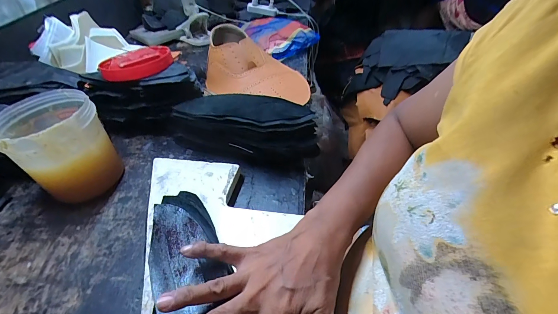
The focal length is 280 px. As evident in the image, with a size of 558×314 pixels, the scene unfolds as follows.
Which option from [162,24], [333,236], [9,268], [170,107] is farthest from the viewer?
[162,24]

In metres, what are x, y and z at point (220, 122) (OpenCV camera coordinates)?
(-0.088, -0.051, 0.419)

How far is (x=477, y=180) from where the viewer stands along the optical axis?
6.47 inches

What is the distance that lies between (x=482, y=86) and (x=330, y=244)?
17.4cm

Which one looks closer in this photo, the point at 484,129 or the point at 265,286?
the point at 484,129

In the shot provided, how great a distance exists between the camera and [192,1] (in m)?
0.80

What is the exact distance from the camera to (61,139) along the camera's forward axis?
0.36m

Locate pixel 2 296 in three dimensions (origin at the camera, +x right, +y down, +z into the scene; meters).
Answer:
(-0.322, 0.163, 0.325)

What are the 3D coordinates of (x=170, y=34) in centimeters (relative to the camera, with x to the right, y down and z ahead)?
(-33.2, -37.2, 85.9)

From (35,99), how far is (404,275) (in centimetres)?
51.1

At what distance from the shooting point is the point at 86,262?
13.70 inches

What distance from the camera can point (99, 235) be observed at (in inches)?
14.82

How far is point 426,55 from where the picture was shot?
3.001 feet

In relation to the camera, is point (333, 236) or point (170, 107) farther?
point (170, 107)

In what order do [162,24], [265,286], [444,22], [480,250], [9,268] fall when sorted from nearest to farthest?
[480,250] → [265,286] → [9,268] → [162,24] → [444,22]

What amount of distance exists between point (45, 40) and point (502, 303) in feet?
2.71

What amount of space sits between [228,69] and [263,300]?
1.610ft

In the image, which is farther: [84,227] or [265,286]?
[84,227]

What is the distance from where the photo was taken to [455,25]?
1.33 metres

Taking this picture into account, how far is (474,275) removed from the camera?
0.508 feet

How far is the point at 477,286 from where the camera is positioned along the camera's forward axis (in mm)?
153

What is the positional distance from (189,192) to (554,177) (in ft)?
1.18

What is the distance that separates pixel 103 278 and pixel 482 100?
16.15 inches
